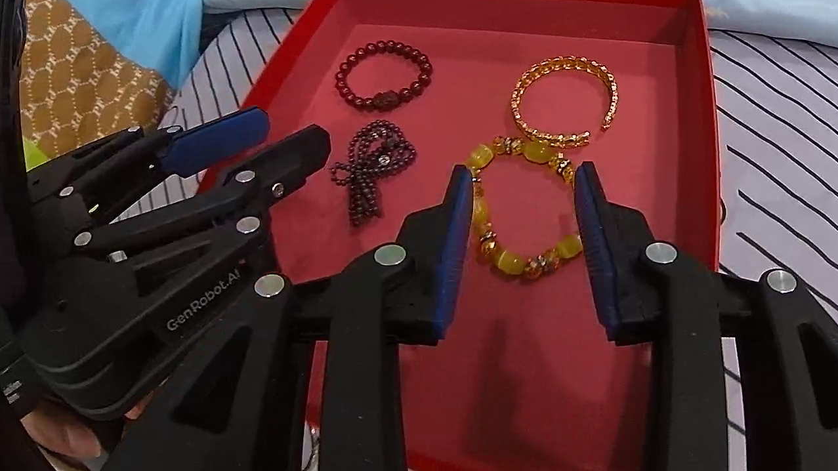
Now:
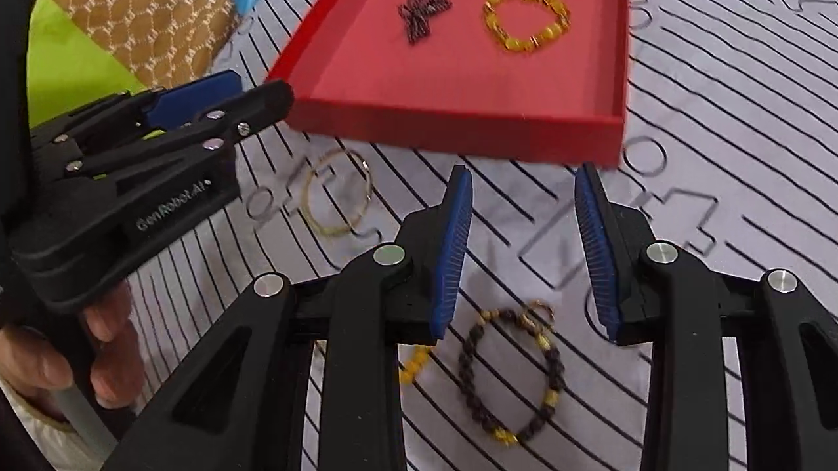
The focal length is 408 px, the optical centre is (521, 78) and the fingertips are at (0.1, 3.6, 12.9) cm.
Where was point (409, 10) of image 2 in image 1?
[348, 170]
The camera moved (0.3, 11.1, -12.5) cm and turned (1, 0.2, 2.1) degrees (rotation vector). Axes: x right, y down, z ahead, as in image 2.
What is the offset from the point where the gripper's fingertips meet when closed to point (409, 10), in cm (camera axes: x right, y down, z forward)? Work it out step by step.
Match in image 1: (348, 170)
Lens distortion: small
With the camera's turn undone = (348, 170) rotated by (-1, -0.2, -2.1) degrees = (349, 184)
Disparity in y = 184 - 10 = 174 px
Pixels from centre = 184 - 78 = 106 px
Depth = (focal length * move down - pixels from centre * move ahead) / disparity = (408 * 11.1 - 106 * (-12.5)) / 174 = (4528.8 - (-1325)) / 174 = 5853.8 / 174 = 33.6 cm
Right of the camera ≈ -9.6 cm
Down from the camera ≈ -5.8 cm
Offset = (right, down, depth) - fingertips = (-9.6, -5.8, 33.6) - (0.1, 3.6, 12.9) = (-9.7, -9.4, 20.7) cm
If I closed now, would that point be between the fingertips? no
